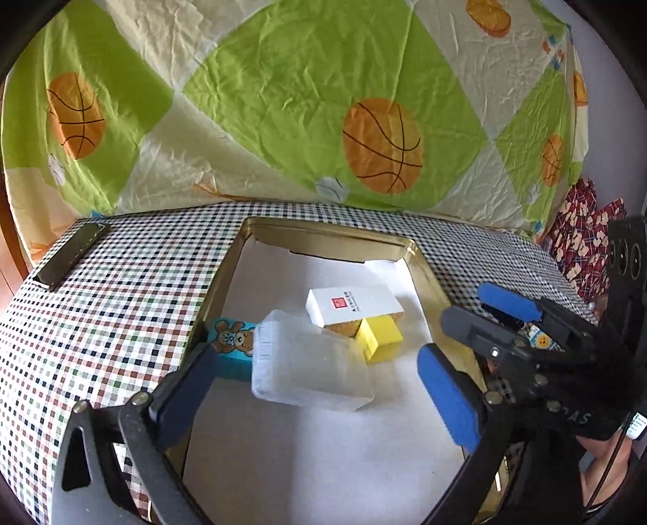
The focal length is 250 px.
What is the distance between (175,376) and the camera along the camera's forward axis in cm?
7.8

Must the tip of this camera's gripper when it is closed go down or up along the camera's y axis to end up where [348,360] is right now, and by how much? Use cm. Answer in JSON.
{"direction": "down", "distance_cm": 2.4}

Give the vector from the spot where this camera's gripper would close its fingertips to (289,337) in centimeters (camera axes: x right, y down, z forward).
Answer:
(-1.6, 0.4, 2.1)

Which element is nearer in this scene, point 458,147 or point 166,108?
point 166,108

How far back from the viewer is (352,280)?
271mm

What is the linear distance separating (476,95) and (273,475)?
574 mm

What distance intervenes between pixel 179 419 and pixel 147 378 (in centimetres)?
12.0

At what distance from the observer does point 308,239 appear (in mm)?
280

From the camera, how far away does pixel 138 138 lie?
255 millimetres

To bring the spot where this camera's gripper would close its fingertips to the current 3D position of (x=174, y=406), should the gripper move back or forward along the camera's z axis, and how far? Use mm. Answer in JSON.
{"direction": "back", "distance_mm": 63}

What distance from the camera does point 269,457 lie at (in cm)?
12.1

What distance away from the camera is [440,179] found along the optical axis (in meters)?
0.392

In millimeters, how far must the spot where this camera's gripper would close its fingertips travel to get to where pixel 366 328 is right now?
70

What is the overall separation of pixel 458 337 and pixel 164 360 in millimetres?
211

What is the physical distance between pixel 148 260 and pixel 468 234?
0.574m

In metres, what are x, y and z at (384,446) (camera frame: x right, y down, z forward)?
(0.046, 0.116, 0.135)

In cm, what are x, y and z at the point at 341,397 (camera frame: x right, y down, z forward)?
(1.6, 7.8, 14.4)

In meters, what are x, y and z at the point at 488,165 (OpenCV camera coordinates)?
(0.359, -0.230, 0.384)

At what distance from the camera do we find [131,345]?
0.167 meters

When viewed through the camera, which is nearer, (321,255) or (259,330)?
(259,330)

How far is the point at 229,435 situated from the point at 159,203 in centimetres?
36.1

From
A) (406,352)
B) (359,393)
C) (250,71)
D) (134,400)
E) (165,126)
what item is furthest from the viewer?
(165,126)

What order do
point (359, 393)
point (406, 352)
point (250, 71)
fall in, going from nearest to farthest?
point (359, 393) < point (406, 352) < point (250, 71)

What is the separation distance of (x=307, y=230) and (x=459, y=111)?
0.356 m

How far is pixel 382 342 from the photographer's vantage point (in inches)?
6.91

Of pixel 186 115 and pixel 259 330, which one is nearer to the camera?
pixel 259 330

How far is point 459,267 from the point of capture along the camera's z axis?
0.346 meters
